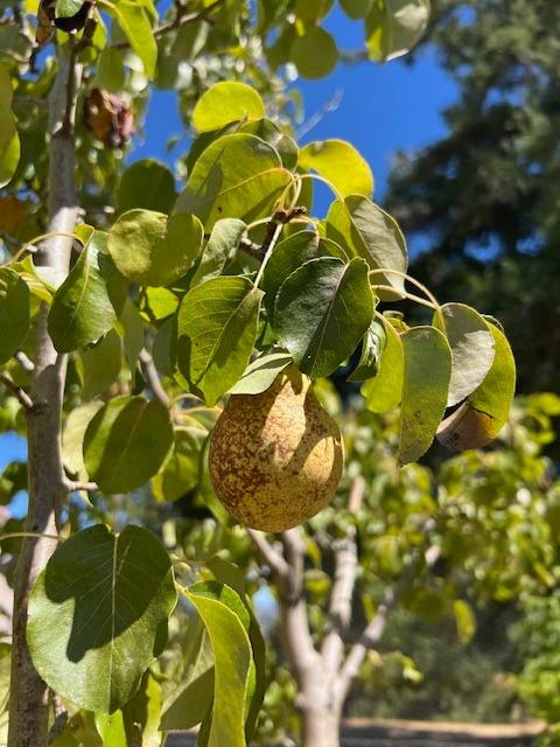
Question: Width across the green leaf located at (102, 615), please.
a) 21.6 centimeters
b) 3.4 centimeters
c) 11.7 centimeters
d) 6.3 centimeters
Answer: d) 6.3 centimeters

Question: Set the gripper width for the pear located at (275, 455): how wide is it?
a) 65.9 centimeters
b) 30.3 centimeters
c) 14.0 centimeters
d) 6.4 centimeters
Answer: d) 6.4 centimeters

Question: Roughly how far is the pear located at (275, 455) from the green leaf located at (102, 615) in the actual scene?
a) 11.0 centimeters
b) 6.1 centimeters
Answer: a) 11.0 centimeters

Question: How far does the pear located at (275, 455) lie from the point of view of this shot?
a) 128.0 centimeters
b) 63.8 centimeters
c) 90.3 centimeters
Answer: b) 63.8 centimeters

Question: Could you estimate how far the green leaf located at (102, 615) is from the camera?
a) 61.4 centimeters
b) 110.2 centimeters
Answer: a) 61.4 centimeters

